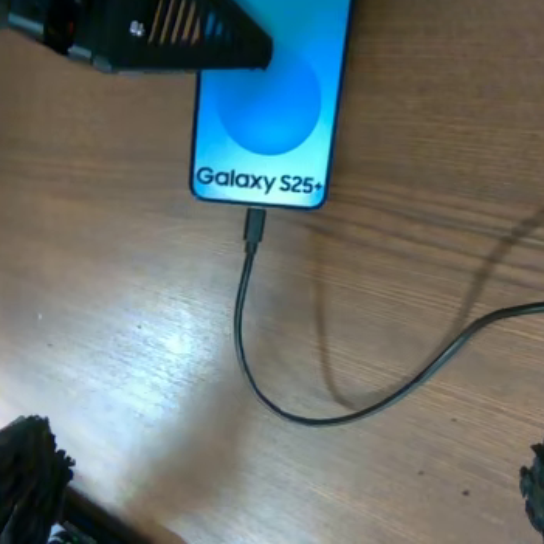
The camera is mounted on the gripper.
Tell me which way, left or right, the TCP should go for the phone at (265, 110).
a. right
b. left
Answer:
b.
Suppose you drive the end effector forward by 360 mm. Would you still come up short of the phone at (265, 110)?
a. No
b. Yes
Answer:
a.
